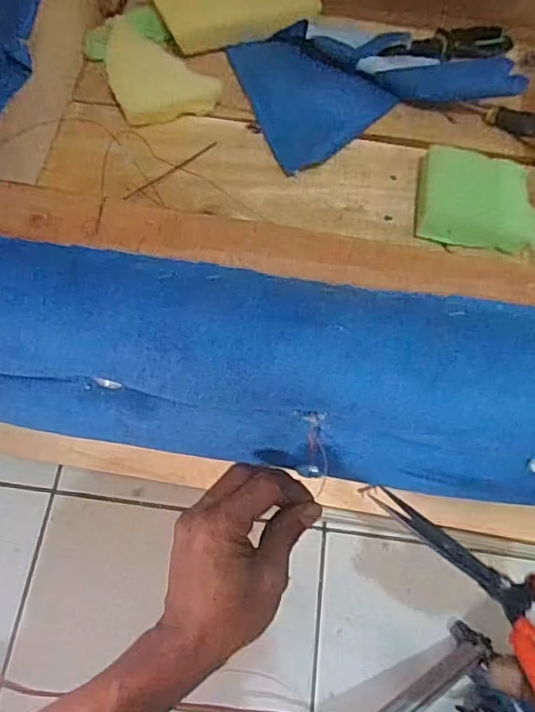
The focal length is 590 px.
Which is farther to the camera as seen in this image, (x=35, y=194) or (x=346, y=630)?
(x=346, y=630)

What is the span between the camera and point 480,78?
2.140 feet

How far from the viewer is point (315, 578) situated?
600mm

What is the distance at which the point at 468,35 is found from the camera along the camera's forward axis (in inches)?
27.53

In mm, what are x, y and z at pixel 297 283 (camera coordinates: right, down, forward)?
(17, -41, 355)

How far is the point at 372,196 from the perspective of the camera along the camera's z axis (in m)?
0.587

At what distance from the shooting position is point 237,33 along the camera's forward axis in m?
0.665

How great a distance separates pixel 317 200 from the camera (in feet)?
1.907

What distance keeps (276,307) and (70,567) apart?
1.290ft

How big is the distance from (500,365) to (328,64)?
0.426 meters

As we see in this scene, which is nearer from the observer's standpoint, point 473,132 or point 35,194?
point 35,194

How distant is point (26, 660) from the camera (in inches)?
21.26

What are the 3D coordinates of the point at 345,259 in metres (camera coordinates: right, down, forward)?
(0.046, -0.056, 0.360)

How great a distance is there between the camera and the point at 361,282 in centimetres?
35.4

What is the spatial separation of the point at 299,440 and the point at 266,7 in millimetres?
511

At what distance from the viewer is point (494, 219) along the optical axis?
0.550 metres

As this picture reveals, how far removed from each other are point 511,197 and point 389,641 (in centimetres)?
44.3

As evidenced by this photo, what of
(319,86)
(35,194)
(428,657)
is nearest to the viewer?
(35,194)

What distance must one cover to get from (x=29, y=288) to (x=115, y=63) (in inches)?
13.85

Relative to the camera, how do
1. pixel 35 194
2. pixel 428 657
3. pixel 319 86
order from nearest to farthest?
pixel 35 194, pixel 428 657, pixel 319 86

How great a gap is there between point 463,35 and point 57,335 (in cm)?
58.8

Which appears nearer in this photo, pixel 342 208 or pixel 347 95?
pixel 342 208

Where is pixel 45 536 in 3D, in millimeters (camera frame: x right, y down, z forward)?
(-233, 191, 594)
